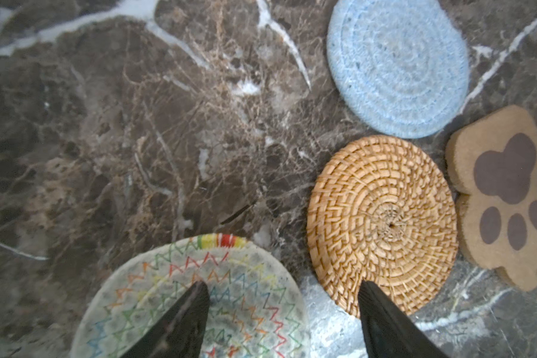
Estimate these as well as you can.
Would you say the paw-shaped coaster @ (512, 180) is left or right of the gripper?
Aligning the TCP with the paw-shaped coaster @ (512, 180) requires a shift to the right.
Would you say the rattan coaster @ (382, 231) is left or right of the gripper?
Aligning the TCP with the rattan coaster @ (382, 231) requires a shift to the right.
Approach-axis distance from fingertips to the paw-shaped coaster @ (512, 180), please.
In the pointing direction, the distance still to close between the jaws and the paw-shaped coaster @ (512, 180) is 7 cm.
So how far away from us is the rattan coaster @ (382, 231) in this picture?
The rattan coaster @ (382, 231) appears at a camera distance of 12 cm.
Homework: given the wrist camera view, must the robot's hand move up or down to point directly at the paw-shaped coaster @ (512, 180)?
Seen from the hand camera, aiming at the paw-shaped coaster @ (512, 180) calls for a shift up.
